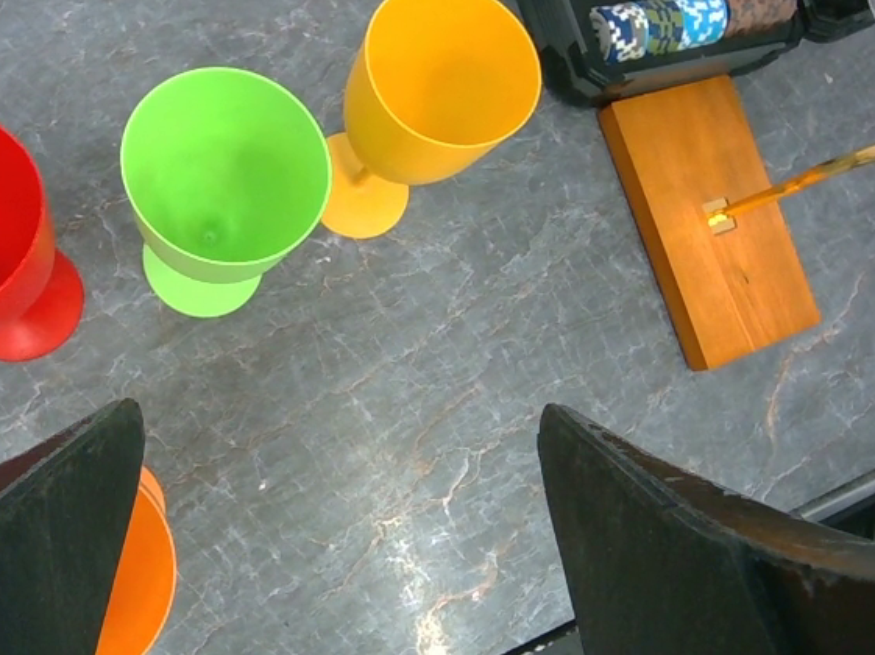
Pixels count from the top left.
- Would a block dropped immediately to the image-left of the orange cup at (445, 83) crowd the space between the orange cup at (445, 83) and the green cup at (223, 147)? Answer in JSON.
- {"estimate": "yes"}
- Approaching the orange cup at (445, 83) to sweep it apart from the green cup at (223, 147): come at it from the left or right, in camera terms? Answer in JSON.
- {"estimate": "left"}
